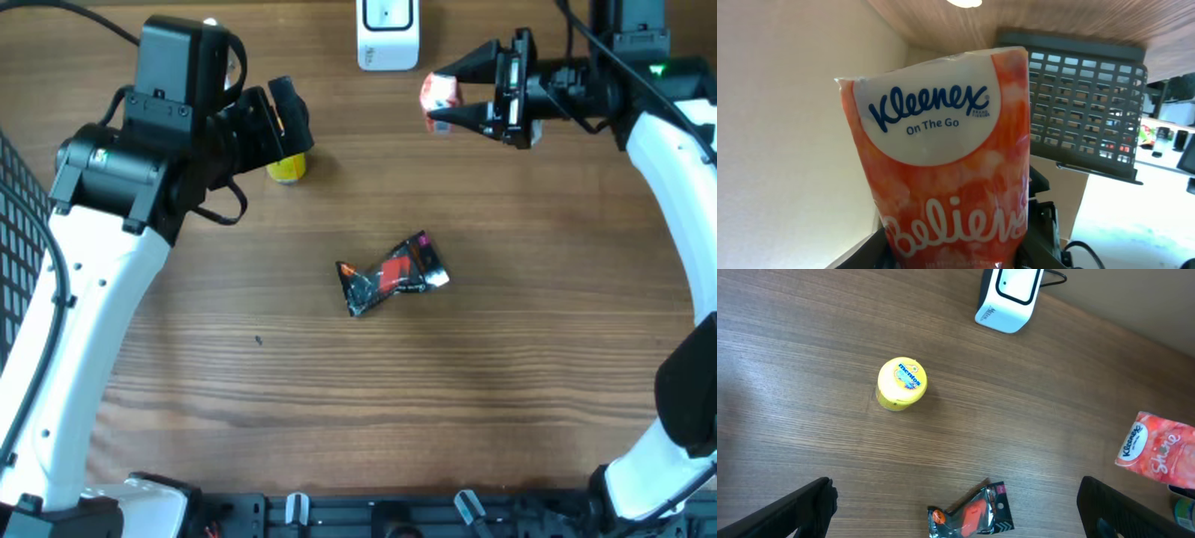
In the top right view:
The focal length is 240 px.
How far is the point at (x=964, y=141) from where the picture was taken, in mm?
65 mm.
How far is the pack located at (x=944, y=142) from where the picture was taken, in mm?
65 mm.
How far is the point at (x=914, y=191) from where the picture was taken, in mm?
66 mm.
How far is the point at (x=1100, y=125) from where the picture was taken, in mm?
501 mm.
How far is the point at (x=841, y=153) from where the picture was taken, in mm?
679 mm.
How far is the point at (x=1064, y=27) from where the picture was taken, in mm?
492 mm.
